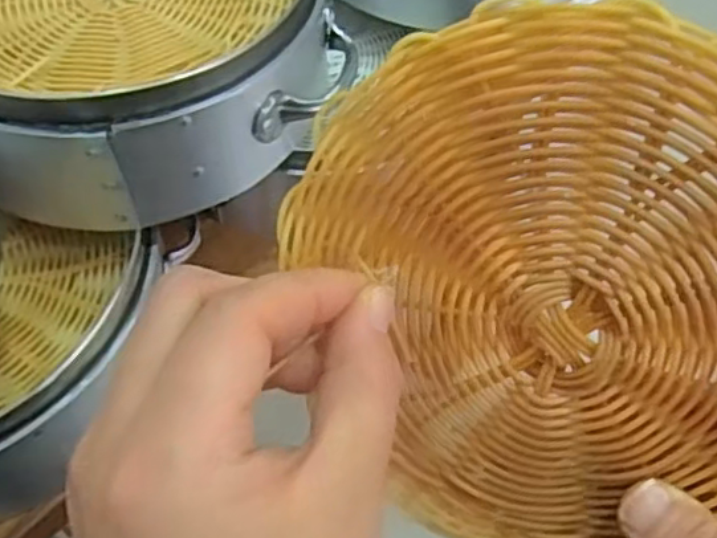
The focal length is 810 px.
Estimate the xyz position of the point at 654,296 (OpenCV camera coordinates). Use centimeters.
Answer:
(7.7, 0.7, 20.6)

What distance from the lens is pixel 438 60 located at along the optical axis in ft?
0.68

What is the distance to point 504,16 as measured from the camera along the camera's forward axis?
195 mm

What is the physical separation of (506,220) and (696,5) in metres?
1.90

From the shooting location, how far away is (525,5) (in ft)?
0.63

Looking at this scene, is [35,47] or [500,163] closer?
[500,163]

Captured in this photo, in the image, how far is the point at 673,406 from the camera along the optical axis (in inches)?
8.57

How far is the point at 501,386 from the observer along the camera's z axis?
0.23 metres

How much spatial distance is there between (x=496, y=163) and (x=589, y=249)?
0.108 ft

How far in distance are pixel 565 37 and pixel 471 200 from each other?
5.1 centimetres

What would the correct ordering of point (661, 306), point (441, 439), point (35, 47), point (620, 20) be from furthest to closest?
point (35, 47) → point (441, 439) → point (661, 306) → point (620, 20)

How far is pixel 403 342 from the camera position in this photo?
23.9 centimetres

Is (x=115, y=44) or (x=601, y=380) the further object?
(x=115, y=44)

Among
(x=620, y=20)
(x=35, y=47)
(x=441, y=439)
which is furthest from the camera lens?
(x=35, y=47)

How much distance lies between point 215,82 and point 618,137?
0.19 meters

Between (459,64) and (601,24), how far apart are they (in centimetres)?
3.8

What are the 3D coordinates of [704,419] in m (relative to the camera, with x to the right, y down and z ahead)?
(0.094, 0.041, 0.217)

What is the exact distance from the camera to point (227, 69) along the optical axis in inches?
13.08

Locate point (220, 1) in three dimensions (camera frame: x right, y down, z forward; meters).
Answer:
(-0.065, -0.126, 0.376)

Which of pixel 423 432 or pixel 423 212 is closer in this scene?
pixel 423 212

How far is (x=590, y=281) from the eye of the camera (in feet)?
0.69

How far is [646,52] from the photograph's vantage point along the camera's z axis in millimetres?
182

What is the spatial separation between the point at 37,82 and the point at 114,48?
35 mm
